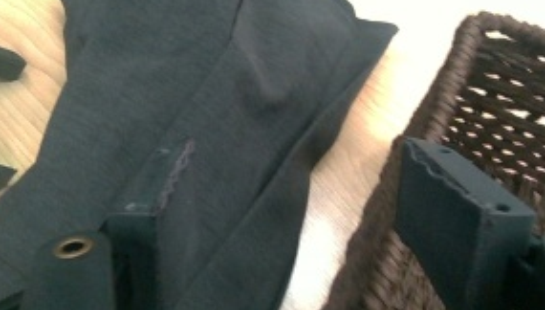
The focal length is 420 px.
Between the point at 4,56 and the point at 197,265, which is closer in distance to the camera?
the point at 197,265

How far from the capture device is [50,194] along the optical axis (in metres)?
0.191

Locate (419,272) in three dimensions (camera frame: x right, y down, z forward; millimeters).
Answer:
(89, 71, 256)

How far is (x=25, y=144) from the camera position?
292 mm

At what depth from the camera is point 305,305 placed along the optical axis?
24.5 centimetres

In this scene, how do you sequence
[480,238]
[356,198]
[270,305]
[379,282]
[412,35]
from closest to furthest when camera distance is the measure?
[480,238] → [379,282] → [270,305] → [356,198] → [412,35]

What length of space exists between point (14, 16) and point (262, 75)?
10.28 inches

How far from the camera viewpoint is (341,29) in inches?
12.20

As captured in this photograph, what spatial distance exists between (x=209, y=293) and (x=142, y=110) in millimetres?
95

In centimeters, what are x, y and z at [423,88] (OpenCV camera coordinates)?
(11.7, -5.1, 32.5)

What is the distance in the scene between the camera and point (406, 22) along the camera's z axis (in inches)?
14.21

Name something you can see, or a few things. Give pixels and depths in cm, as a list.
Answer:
- garment [220,108]: 21.1 cm

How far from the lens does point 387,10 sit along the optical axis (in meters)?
0.367

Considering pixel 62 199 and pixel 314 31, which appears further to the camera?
pixel 314 31

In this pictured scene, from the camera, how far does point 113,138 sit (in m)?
0.196

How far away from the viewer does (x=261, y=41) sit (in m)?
0.258

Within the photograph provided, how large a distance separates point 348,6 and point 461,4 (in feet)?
0.405

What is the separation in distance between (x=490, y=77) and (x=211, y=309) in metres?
0.198
